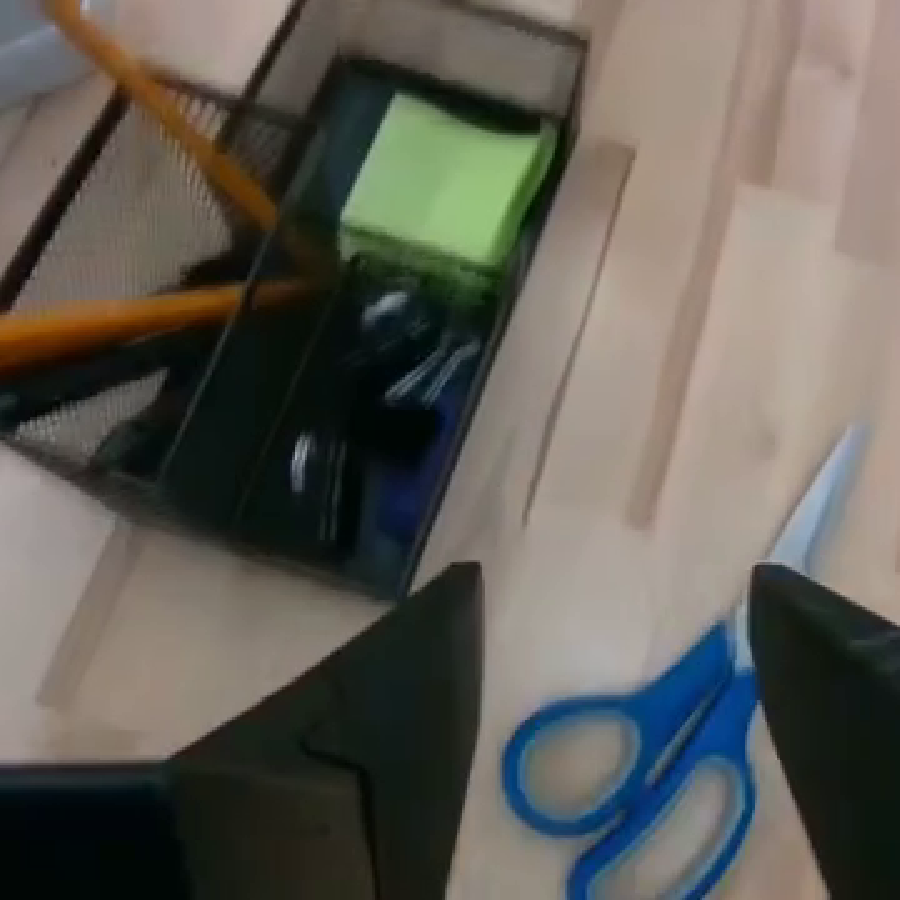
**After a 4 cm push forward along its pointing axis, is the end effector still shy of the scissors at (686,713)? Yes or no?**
yes

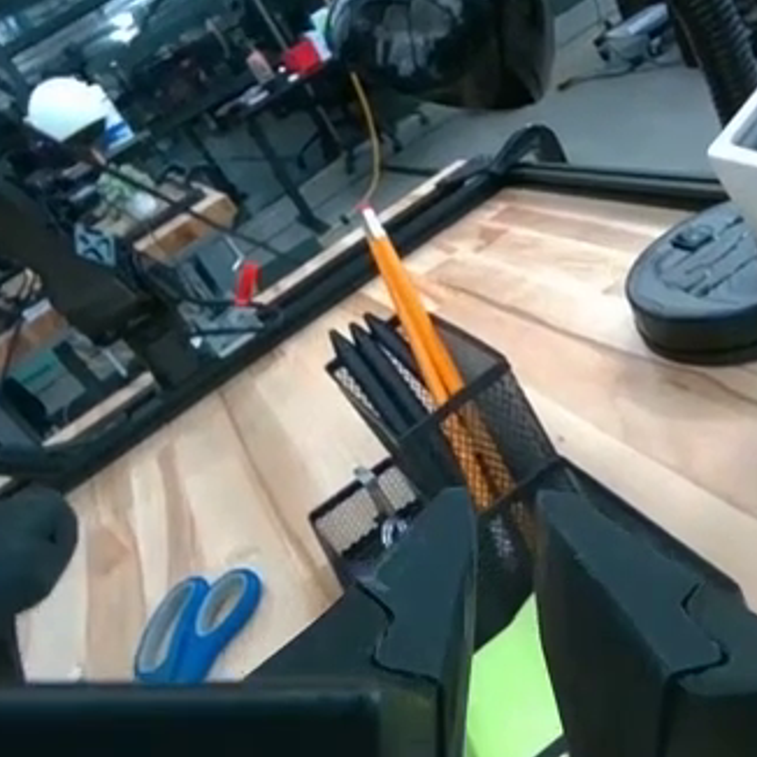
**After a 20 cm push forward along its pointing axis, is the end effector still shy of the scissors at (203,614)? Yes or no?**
yes

